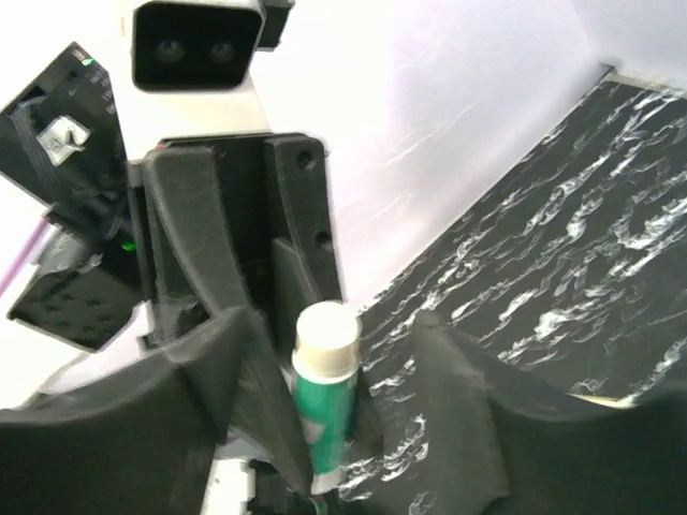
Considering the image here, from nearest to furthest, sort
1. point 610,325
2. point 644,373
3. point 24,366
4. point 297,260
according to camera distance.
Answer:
point 297,260
point 24,366
point 644,373
point 610,325

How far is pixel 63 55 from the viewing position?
0.216 metres

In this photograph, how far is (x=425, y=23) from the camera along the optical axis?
644mm

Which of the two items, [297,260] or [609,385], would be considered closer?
[297,260]

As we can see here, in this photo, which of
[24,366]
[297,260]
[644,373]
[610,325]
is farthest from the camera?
[610,325]

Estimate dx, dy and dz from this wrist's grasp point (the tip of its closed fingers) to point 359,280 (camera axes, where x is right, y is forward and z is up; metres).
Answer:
(0.033, 0.665, -0.021)

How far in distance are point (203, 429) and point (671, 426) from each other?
9.1 cm

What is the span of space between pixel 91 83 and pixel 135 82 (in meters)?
0.078

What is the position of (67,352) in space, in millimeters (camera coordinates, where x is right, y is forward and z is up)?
(-174, 294, -60)

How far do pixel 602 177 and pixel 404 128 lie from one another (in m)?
0.288

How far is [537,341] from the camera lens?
55.7 centimetres

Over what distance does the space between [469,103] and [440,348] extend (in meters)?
0.696

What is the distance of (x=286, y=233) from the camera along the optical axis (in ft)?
0.594

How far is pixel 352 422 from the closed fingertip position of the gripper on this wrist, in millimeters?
38

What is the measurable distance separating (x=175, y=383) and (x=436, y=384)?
5.8cm

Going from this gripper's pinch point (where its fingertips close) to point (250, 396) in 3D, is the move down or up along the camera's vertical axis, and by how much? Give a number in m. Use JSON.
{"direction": "down", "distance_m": 0.028}

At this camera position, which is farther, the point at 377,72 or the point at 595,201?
the point at 377,72

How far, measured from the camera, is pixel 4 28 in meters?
0.507

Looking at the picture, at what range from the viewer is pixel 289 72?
61.9cm

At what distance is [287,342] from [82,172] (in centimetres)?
14.2

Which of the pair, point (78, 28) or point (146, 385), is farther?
point (78, 28)

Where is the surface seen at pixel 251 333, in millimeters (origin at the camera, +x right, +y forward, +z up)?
(-30, 154, -25)

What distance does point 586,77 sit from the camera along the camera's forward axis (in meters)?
0.759

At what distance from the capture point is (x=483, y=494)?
0.073 m

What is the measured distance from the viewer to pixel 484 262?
679 mm

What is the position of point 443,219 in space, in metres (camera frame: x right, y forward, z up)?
(0.170, 0.786, 0.064)

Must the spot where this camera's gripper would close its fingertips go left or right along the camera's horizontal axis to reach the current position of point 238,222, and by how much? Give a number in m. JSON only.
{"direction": "left", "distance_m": 0.037}
